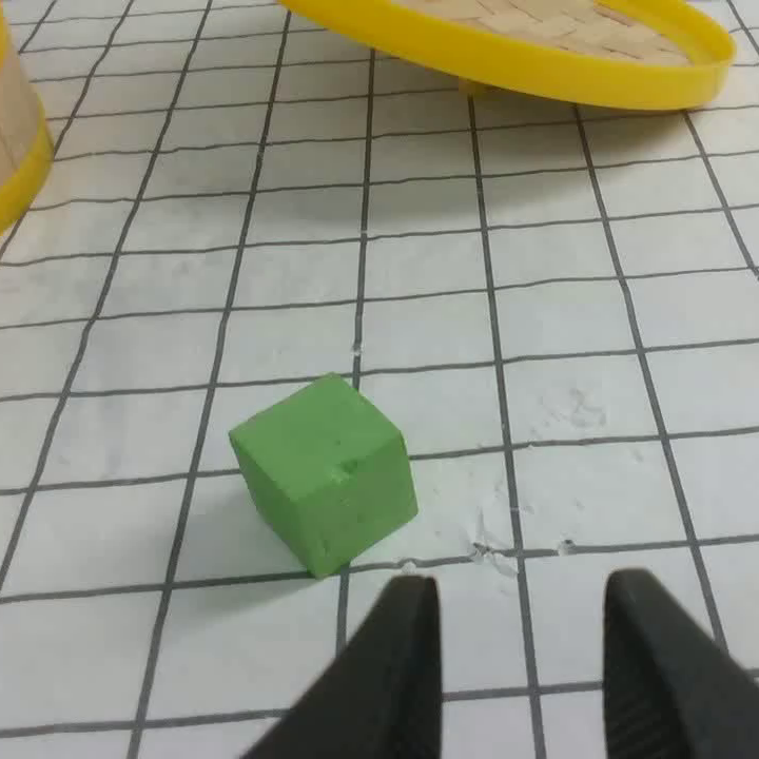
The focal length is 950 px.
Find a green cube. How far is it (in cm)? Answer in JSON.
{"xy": [319, 449], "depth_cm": 24.6}
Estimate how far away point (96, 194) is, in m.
0.414
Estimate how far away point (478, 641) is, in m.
0.244
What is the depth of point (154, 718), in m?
0.234
